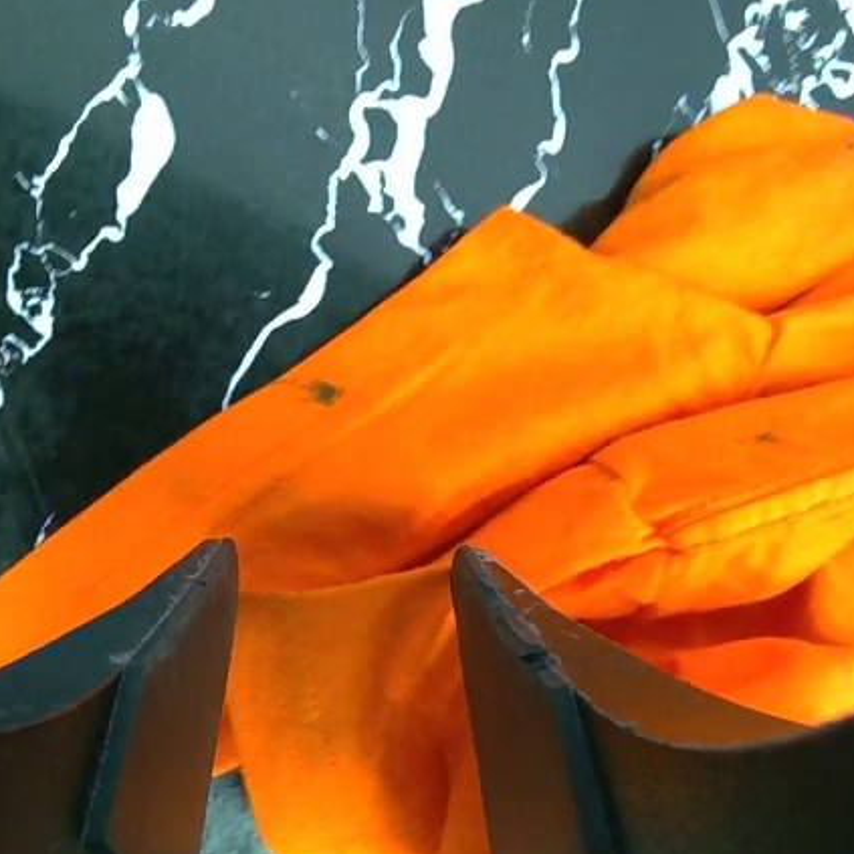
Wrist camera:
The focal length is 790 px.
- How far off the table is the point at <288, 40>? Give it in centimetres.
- roughly 0.0 centimetres
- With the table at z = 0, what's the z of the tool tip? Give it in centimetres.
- roughly 2.9 centimetres
